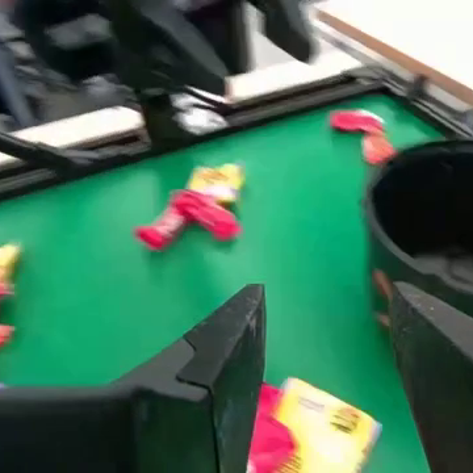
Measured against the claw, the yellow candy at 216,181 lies left.
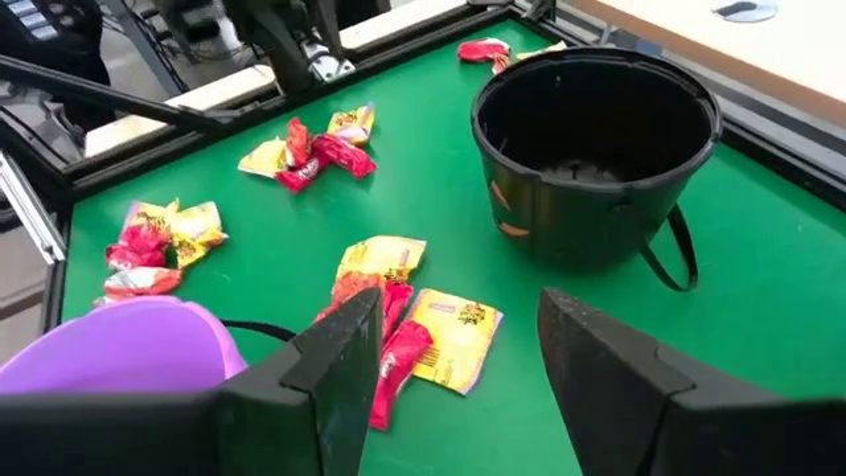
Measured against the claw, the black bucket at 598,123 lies right.
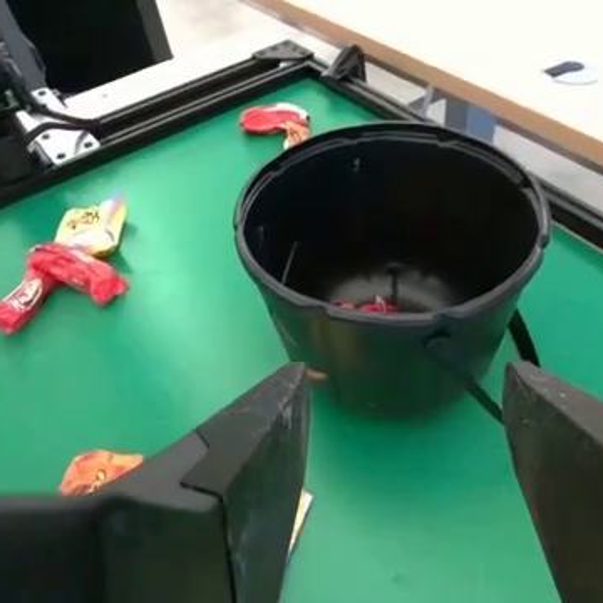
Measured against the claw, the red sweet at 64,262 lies left.
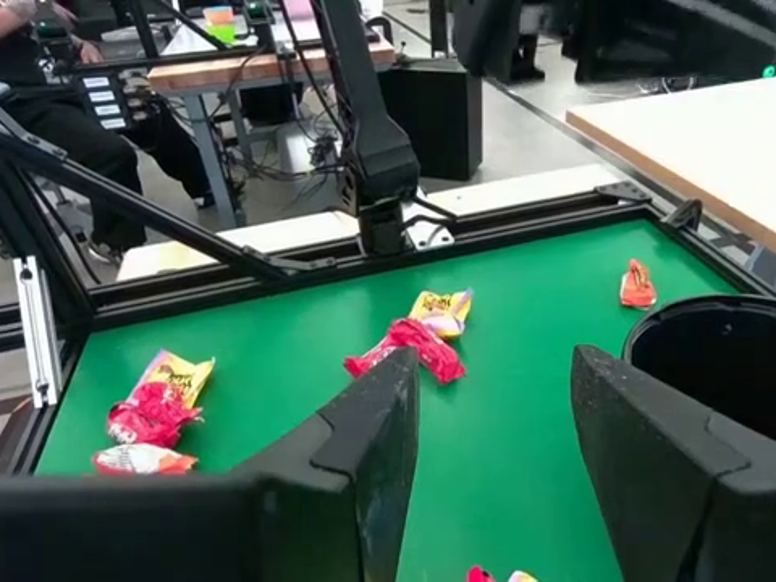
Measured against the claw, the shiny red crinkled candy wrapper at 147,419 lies left.
